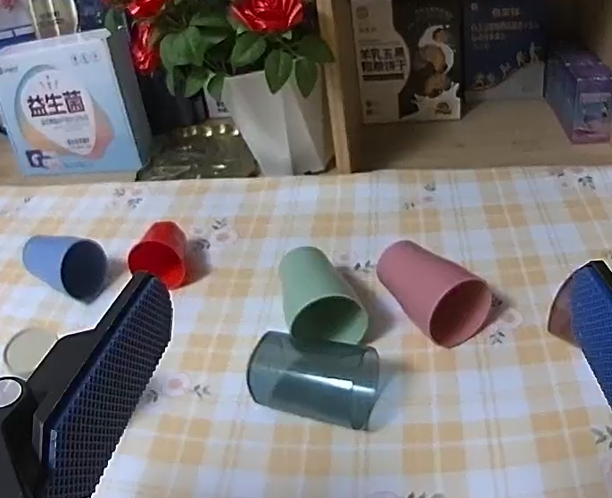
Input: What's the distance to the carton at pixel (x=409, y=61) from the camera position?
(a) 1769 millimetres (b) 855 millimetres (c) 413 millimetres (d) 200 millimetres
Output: b
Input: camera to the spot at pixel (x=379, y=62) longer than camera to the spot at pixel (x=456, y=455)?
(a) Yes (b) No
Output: a
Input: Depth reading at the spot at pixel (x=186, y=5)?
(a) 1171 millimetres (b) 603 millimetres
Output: b
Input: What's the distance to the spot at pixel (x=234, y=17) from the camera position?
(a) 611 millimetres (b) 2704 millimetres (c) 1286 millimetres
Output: a
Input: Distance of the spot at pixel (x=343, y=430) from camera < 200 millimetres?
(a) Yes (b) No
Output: b
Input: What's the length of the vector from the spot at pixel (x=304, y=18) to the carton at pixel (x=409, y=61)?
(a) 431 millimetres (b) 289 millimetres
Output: b
